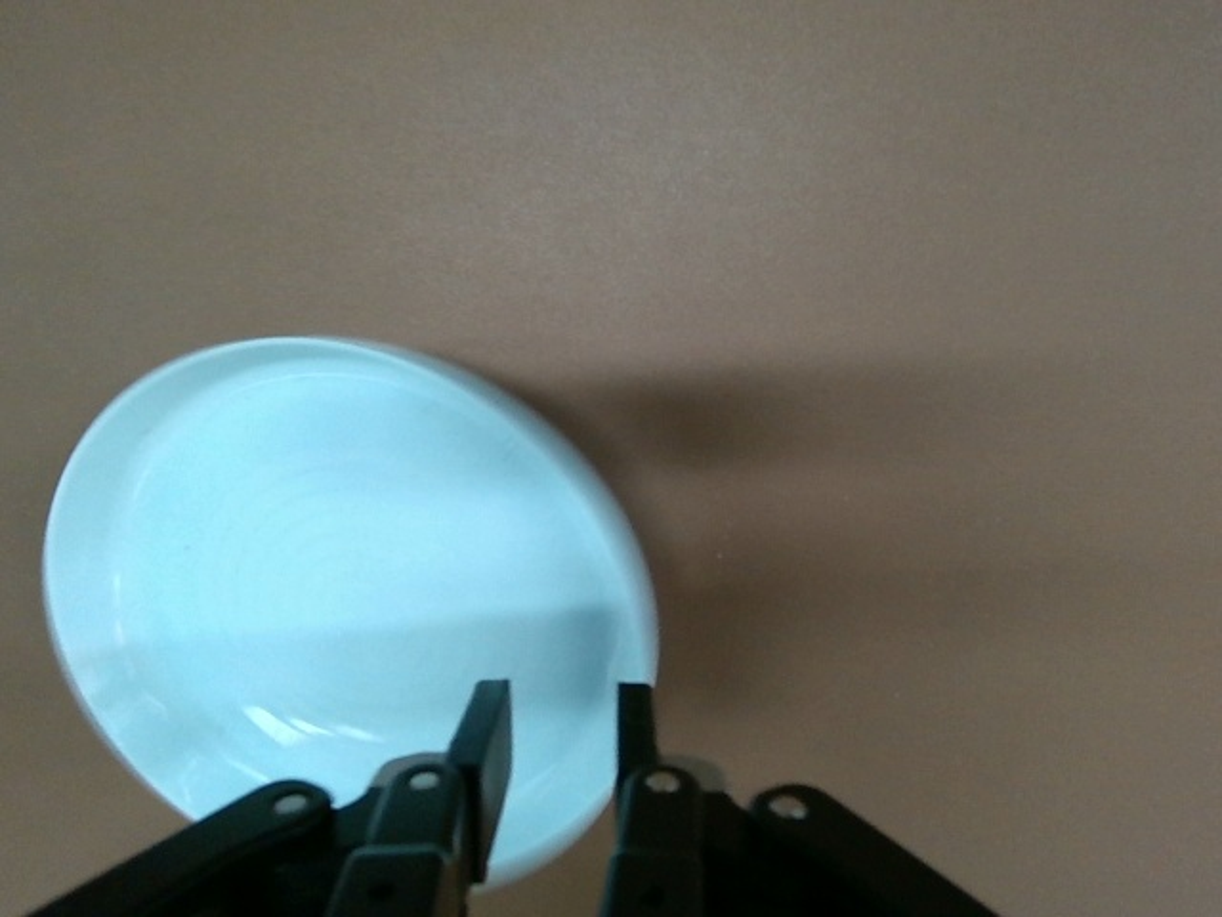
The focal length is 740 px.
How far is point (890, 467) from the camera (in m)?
0.224
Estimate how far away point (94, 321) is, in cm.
22.5
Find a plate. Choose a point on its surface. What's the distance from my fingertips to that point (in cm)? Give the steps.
Where the fingertips would meet: at (567, 730), depth ≈ 16.4 cm
Plate: at (312, 535), depth ≈ 21.6 cm
Forward = object depth - fingertip depth = 21.6 - 16.4 = 5.2 cm
Right of the fingertips ≈ -7.8 cm
Down from the fingertips ≈ -3.8 cm
Straight-line distance = sqrt(forward^2 + right^2 + down^2) = sqrt(5.2^2 + (-7.8)^2 + (-3.8)^2) = 10.1 cm
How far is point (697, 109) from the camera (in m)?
0.206
